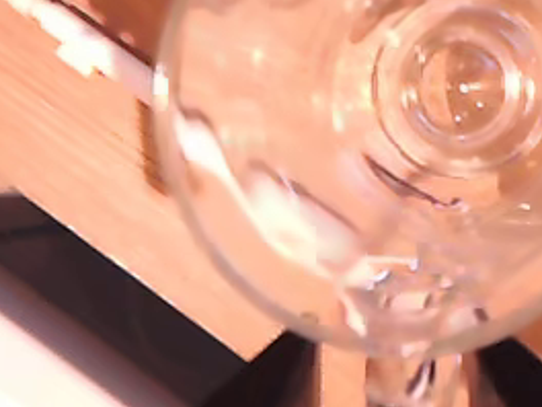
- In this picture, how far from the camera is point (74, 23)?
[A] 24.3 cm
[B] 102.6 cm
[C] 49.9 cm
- A
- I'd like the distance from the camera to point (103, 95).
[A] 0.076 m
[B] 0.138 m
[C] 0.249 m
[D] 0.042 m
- C
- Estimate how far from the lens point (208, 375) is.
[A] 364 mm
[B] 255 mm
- B
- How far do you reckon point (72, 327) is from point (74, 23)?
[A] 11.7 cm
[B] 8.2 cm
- B
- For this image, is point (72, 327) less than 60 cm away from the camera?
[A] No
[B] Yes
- B
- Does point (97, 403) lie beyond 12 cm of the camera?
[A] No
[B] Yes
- B
